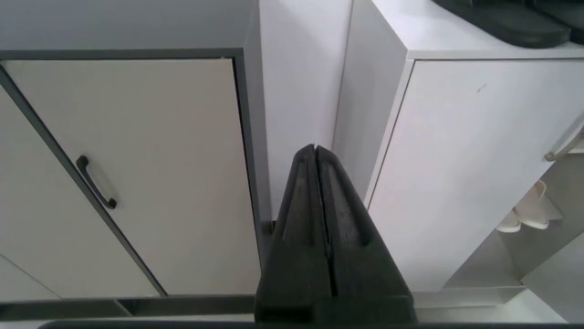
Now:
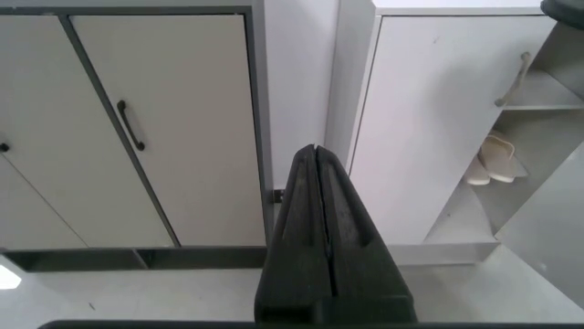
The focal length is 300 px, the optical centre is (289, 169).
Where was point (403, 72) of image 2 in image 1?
[436, 124]
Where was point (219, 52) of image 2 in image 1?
[202, 103]
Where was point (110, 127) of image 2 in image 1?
[72, 184]
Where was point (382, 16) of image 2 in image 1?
[415, 61]
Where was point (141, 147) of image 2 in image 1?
[113, 204]
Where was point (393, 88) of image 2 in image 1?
[422, 141]
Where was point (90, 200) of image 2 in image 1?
[58, 256]
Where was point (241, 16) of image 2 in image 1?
[229, 61]
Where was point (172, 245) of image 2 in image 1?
[158, 295]
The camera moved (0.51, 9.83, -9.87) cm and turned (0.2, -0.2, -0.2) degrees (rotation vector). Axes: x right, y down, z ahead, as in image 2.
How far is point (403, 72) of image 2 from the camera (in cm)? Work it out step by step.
Same point in image 1: (436, 124)
Lens distortion: small
With the camera's turn undone = (436, 124) rotated by (-0.2, 0.2, 0.2) degrees = (437, 126)
Parallax in y = 126 − 72 = 54 px
Pixels from centre = 126 − 169 = -43 px
Depth = (focal length × move down − pixels from centre × move ahead) / parallax = (300 × 9.83 − (-43) × (-9.87)) / 54 = (2949 − 424.41) / 54 = 2524.59 / 54 = 46.8 cm
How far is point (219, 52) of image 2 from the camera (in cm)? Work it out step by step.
Same point in image 1: (202, 103)
Lens distortion: small
With the camera's turn undone = (202, 103) rotated by (-0.2, 0.2, 0.2) degrees = (203, 104)
Parallax in y = 104 − 52 = 52 px
Pixels from centre = 104 − 169 = -65 px
Depth = (focal length × move down − pixels from centre × move ahead) / parallax = (300 × 9.83 − (-65) × (-9.87)) / 52 = (2949 − 641.55) / 52 = 2307.45 / 52 = 44.4 cm
